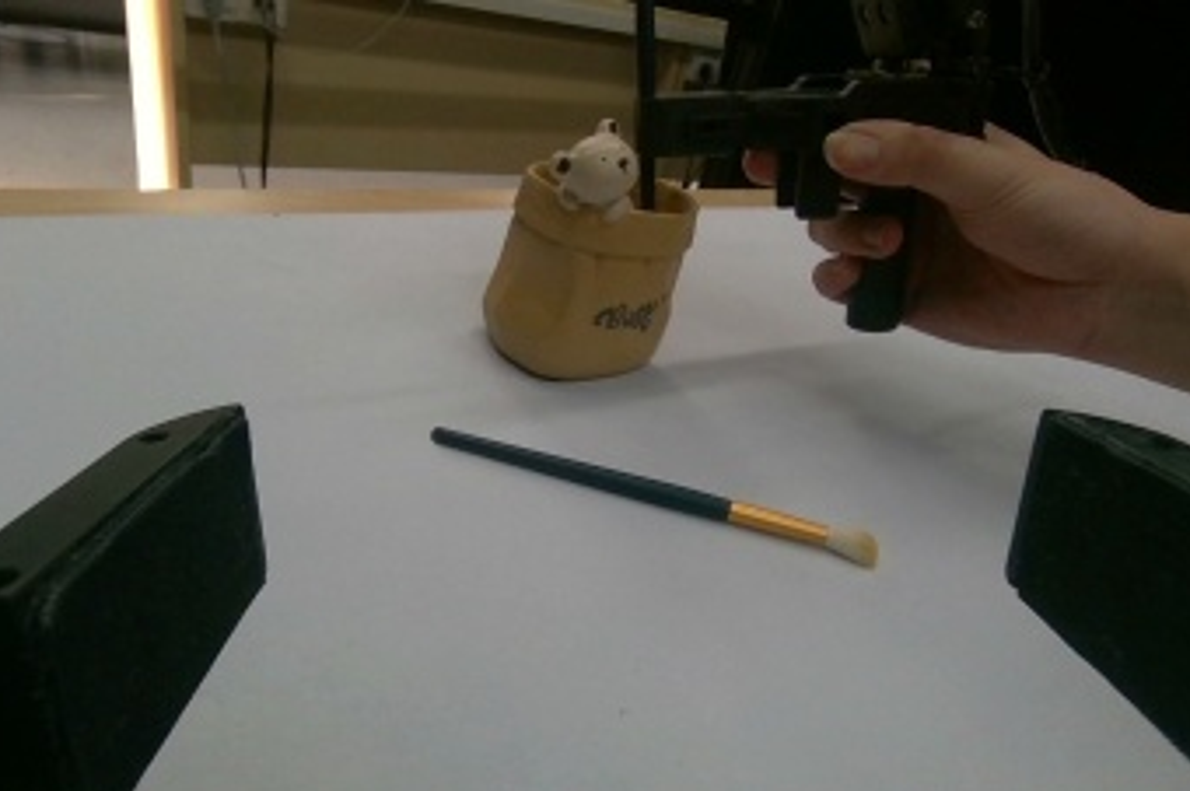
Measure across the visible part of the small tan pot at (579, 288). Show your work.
Real size ≈ 7.5 cm
Edges: (502, 249), (669, 299)
Size in the image = √((669 − 502)² + (299 − 249)²) = 174 px
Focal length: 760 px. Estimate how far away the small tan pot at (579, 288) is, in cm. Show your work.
Distance = focal length × real size / size in the image = 760 × 7.5 / 174 = 32.8 cm
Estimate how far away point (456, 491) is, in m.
0.256
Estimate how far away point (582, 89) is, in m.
1.747
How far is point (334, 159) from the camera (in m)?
1.575
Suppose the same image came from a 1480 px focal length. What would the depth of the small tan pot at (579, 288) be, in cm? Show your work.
Distance = focal length × real size / size in the image = 1480 × 7.5 / 174 = 63.8 cm
